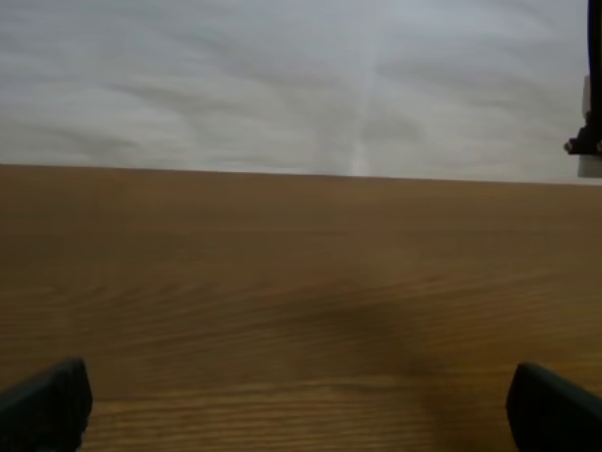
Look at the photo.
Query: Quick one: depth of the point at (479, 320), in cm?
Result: Roughly 41.3 cm from the viewpoint.
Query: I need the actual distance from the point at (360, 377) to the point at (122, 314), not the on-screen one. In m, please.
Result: Roughly 0.199 m.
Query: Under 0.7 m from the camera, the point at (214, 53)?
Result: Yes.
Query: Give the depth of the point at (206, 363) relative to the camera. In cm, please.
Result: It's roughly 32.2 cm from the lens.
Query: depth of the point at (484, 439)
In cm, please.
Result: I'd estimate 29.9 cm.
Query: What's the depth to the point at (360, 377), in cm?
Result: 33.2 cm, roughly.
